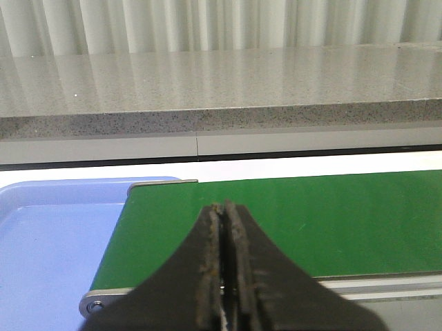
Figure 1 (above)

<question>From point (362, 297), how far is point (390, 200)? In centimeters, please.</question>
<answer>Around 12 cm.</answer>
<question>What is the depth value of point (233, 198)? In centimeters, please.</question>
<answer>Around 35 cm.</answer>
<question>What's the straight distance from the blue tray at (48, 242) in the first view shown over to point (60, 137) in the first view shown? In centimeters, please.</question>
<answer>Around 21 cm.</answer>
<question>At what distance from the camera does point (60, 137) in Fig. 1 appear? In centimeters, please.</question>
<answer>Around 56 cm.</answer>
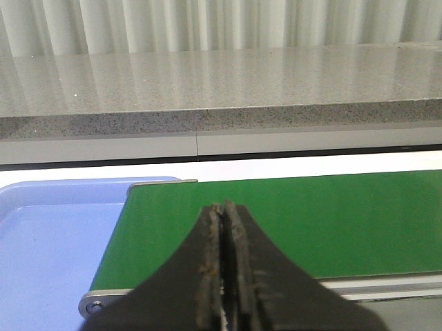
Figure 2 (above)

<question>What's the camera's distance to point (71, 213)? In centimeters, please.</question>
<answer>Around 45 cm.</answer>
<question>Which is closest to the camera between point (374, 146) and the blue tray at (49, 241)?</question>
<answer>The blue tray at (49, 241).</answer>
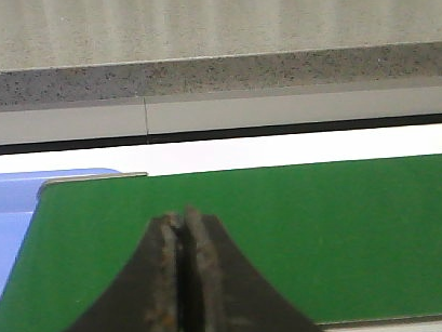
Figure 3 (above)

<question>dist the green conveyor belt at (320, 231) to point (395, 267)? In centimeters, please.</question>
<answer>Around 5 cm.</answer>
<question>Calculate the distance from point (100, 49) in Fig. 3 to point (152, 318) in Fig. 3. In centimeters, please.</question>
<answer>Around 54 cm.</answer>
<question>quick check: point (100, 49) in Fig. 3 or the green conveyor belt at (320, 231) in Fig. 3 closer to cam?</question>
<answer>The green conveyor belt at (320, 231) in Fig. 3.</answer>
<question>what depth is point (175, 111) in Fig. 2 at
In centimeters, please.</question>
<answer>Around 54 cm.</answer>
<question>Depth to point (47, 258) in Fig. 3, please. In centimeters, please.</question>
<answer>Around 31 cm.</answer>
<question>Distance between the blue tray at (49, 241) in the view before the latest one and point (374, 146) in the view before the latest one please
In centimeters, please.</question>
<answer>Around 52 cm.</answer>
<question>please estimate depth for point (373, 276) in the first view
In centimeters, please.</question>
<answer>Around 25 cm.</answer>
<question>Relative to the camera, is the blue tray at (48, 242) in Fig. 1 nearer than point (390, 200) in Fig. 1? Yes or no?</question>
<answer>No.</answer>
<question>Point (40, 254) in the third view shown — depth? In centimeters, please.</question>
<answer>Around 31 cm.</answer>
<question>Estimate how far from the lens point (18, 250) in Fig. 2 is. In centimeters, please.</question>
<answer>Around 39 cm.</answer>
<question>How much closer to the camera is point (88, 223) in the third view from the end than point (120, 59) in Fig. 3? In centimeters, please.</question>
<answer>10 cm.</answer>
